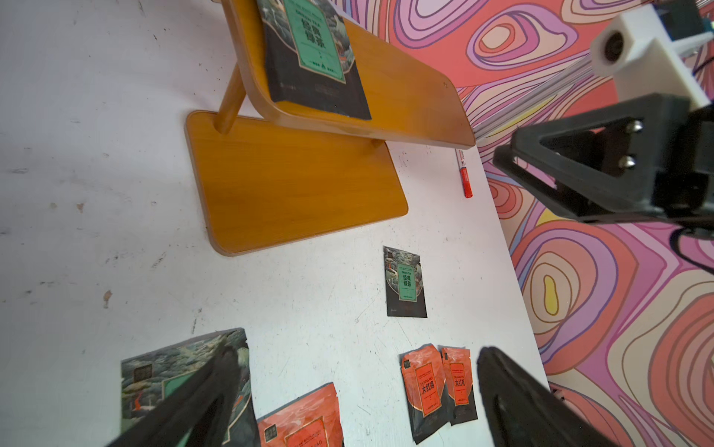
Question: How far does the arm still need to advance before the fingertips are even with the green label located at column 407, row 281? Reply in plain English.
Answer: Looks like 22.7 centimeters.

Question: can u tell if the green label located at column 407, row 281 is left or right of gripper
Reply in plain English.
Answer: Looks like right.

